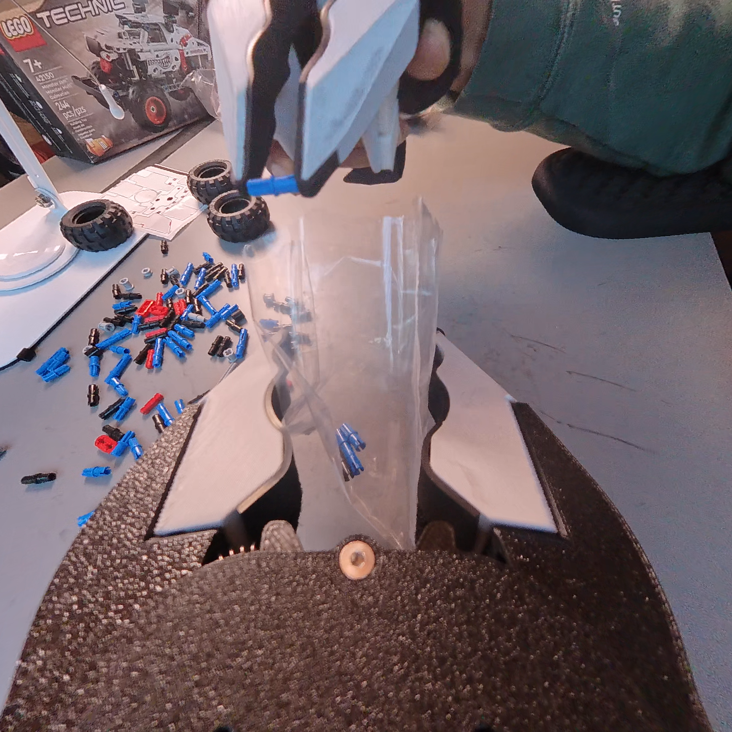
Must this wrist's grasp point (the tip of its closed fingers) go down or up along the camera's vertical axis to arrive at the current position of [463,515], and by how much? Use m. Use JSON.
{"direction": "down", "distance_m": 0.047}

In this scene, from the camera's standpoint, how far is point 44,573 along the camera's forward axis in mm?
156

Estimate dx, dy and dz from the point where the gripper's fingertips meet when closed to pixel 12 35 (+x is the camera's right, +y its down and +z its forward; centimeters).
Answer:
(-35.5, -31.8, 15.6)

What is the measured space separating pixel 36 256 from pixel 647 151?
0.522 metres

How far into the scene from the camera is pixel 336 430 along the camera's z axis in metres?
0.146

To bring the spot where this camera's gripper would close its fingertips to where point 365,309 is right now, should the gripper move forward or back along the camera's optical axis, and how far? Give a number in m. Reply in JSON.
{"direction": "back", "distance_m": 0.056}

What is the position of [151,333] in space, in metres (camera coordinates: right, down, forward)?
(-0.162, -0.025, 0.232)

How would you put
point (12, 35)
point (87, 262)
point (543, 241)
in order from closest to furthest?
point (543, 241) < point (87, 262) < point (12, 35)

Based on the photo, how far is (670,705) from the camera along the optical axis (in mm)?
41

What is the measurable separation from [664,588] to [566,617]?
14.9 centimetres

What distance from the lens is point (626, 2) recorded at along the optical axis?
7.13 inches

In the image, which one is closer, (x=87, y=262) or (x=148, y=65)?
(x=87, y=262)

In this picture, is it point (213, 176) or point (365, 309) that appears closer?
point (365, 309)

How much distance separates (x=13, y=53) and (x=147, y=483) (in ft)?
1.733

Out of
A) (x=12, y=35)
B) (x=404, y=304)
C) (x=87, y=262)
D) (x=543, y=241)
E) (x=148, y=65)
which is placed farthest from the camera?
(x=148, y=65)

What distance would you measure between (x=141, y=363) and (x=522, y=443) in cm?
25.0

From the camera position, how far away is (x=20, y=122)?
125.0cm

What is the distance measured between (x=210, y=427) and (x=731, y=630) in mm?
218

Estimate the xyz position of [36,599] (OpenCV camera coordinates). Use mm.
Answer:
(-162, 114, 150)

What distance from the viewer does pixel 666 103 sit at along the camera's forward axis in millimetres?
207

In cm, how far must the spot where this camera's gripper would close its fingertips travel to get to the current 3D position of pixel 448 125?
38.7

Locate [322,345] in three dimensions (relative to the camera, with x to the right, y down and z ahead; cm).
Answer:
(-1.8, -0.9, 12.7)

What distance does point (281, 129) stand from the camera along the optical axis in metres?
0.123

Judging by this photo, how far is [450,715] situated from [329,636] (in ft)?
0.056

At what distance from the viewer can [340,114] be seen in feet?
0.293

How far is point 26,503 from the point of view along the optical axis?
0.575 ft

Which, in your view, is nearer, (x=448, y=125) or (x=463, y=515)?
(x=463, y=515)
